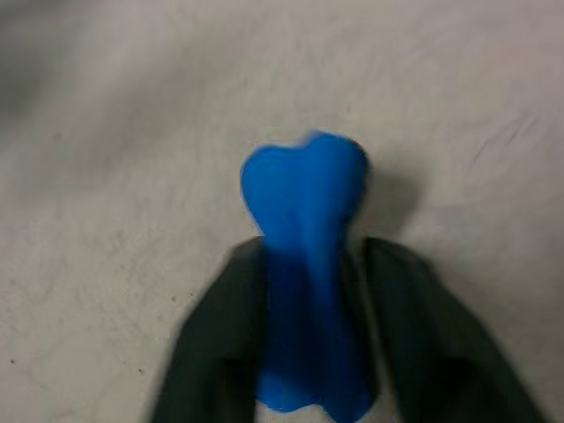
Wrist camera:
Query: Give me the range from the camera to the eraser @ (308, 265). I need it in inches. Round it.
Result: About 3 inches.
Query: Has point (324, 320) got more than 2 inches of space between it and the camera? Yes or no?
Result: Yes
Query: is point (327, 318) more distant from the lens than point (43, 323)
Yes or no?
Result: No
Query: How far does point (63, 230) lie from the point of view of this shot, in inches? Round it.
Result: 6 inches from the camera.
Query: Taking point (376, 371) as the reference, how far behind it is point (279, 87) in depth, in inches? Round it.
Result: 2 inches.
